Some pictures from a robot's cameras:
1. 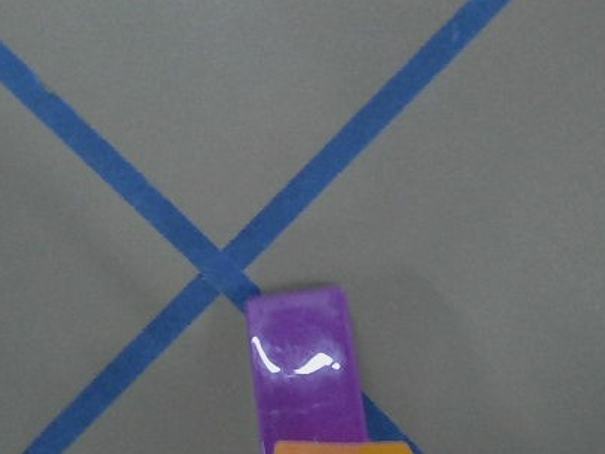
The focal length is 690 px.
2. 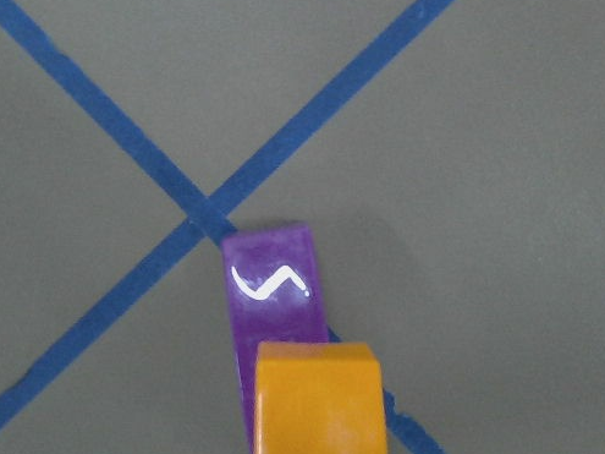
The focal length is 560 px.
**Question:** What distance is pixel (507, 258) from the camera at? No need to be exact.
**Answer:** roughly 22 centimetres

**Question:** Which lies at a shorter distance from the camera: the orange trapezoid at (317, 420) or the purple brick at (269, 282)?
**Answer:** the orange trapezoid

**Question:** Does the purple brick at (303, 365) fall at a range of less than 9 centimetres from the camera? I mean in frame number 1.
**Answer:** no

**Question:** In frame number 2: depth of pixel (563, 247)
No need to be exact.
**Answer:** roughly 22 centimetres

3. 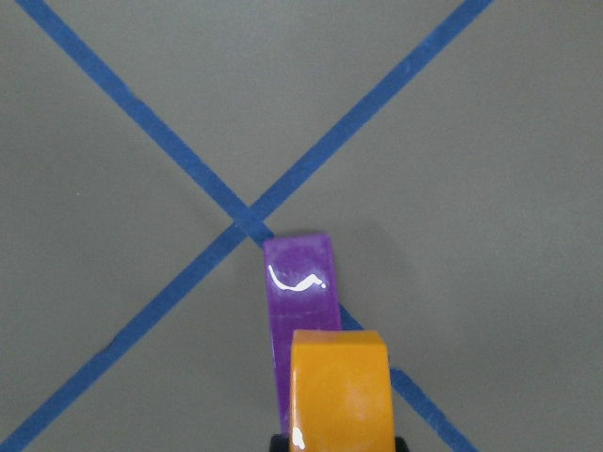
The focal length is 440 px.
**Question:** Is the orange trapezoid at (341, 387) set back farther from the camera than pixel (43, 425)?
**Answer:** no

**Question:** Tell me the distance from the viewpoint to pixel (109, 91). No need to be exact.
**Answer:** roughly 21 centimetres

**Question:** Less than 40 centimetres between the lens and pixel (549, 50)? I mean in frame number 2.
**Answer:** yes

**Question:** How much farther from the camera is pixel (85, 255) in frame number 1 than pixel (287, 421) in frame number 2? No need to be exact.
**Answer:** 9 centimetres

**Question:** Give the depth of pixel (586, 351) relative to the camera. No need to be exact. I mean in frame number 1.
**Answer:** roughly 23 centimetres

